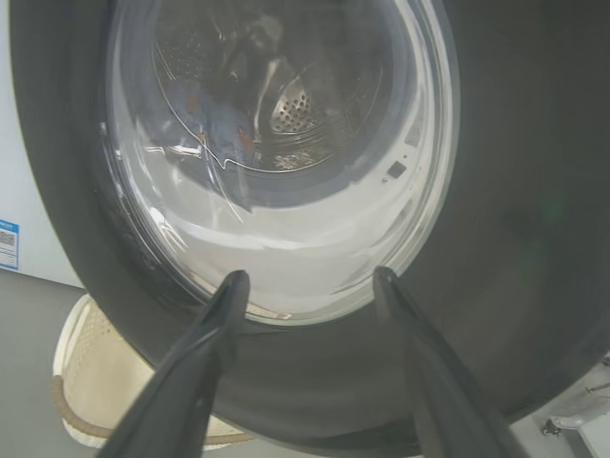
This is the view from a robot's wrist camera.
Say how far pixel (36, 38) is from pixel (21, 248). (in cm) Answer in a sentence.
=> I'd say 31.1cm.
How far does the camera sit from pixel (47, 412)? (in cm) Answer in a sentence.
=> The camera is 38.9cm from pixel (47, 412).
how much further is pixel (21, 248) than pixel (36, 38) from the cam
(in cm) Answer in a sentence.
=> Pixel (21, 248) is 18.9cm farther back.
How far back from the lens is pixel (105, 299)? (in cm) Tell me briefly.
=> Around 30.6cm.
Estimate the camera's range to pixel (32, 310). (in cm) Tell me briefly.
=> 45.3cm, roughly.
